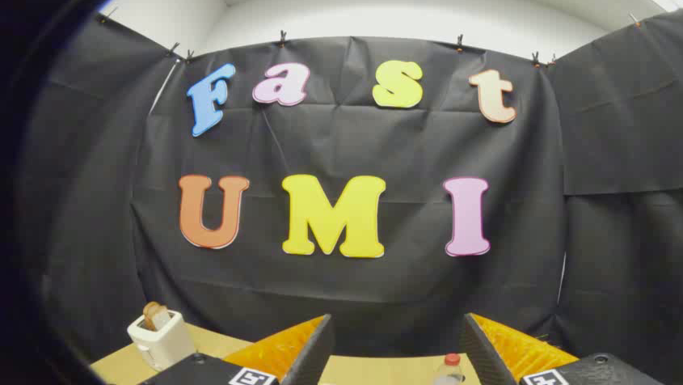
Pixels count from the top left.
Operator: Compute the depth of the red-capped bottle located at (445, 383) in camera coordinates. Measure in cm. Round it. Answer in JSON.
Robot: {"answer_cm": 33}
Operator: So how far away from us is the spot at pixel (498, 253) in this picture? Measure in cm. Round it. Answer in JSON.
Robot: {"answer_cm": 77}
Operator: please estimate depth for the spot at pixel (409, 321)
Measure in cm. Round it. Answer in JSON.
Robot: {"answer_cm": 76}
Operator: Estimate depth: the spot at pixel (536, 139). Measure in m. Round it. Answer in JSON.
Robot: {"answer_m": 0.78}
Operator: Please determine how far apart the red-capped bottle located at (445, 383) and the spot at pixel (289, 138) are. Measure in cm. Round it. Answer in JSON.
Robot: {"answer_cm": 93}
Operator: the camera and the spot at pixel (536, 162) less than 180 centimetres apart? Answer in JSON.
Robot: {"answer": true}
